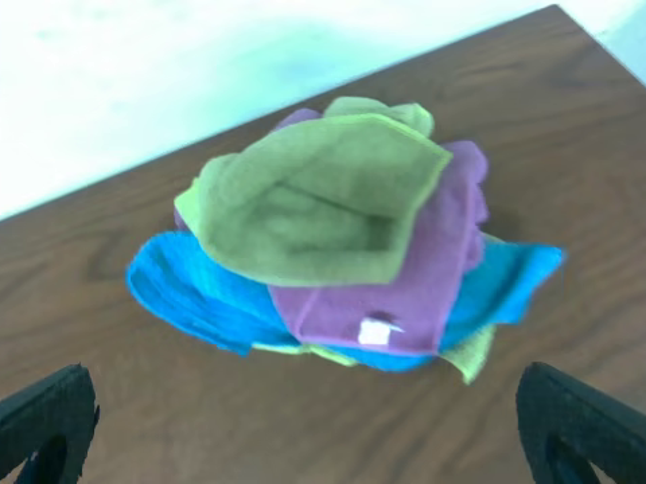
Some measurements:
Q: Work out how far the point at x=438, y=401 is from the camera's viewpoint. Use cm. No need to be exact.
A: 33 centimeters.
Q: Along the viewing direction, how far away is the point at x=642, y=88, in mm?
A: 437 millimeters.
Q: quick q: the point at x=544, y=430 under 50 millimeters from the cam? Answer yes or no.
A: No.
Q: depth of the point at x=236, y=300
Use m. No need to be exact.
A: 0.32 meters.
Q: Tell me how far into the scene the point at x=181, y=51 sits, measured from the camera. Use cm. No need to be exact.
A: 37 centimeters.
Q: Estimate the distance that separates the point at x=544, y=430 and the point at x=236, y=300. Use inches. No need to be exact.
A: 10 inches.
